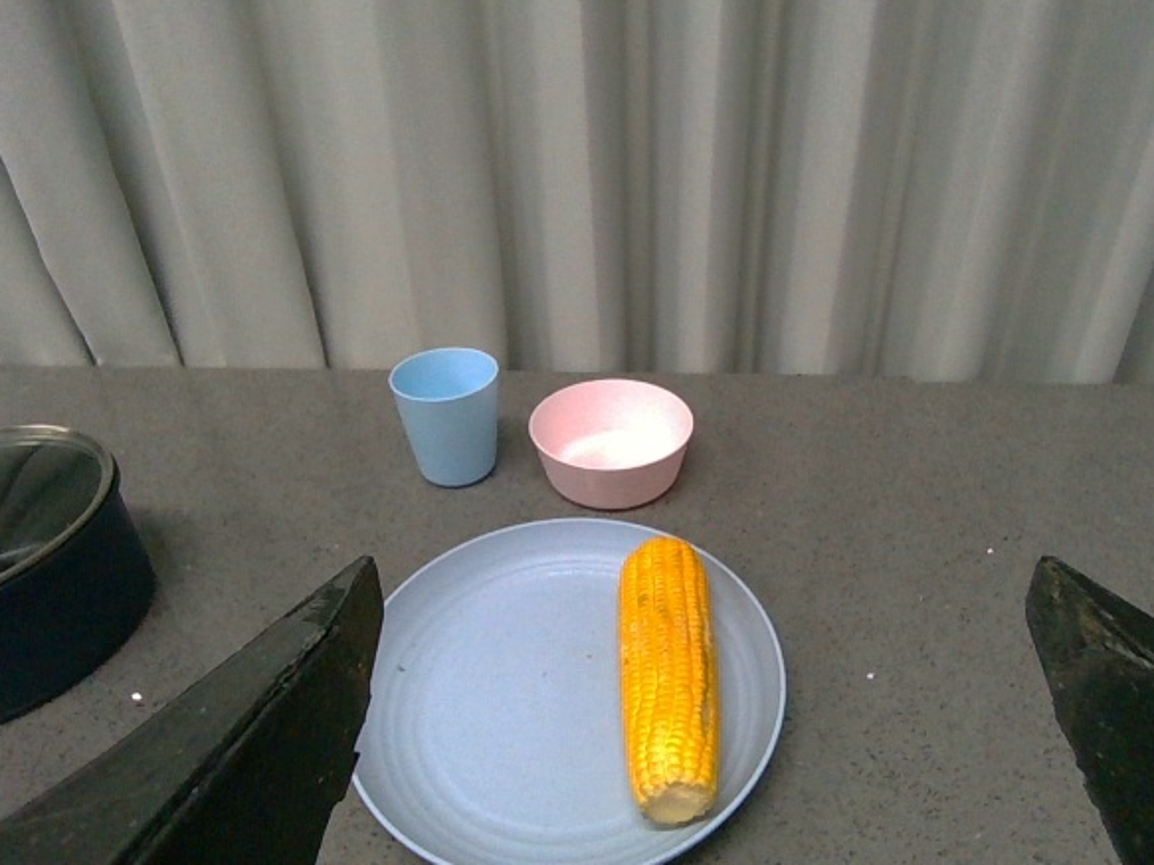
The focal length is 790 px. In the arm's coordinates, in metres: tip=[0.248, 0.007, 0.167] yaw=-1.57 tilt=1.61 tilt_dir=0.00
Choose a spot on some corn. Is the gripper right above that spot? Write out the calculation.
Corn: at (668, 672)
Going straight down, the gripper lands: below the picture
Error right in the picture ≈ 0.006 m
Error up in the picture ≈ 0.192 m
Picture right, in the arm's axes = (cos(yaw), sin(yaw)) = (cos(-1.57), sin(-1.57)) = (0.001, -1.000)
Picture up, in the arm's axes = (-sin(yaw), cos(yaw)) = (1.000, 0.001)
Move = error right × picture right + error up × picture up = 0.006 × (0.001, -1.000) + 0.192 × (1.000, 0.001) = (0.192, -0.006) m
Goal = tip + move = (0.248, 0.007) + (0.192, -0.006) = (0.440, 0.001) m
Length of the move = √(0.192² + (-0.006)²) = 0.192 m
Lined up (within 0.02 m)? 0.192 ≥ 0.02, so no
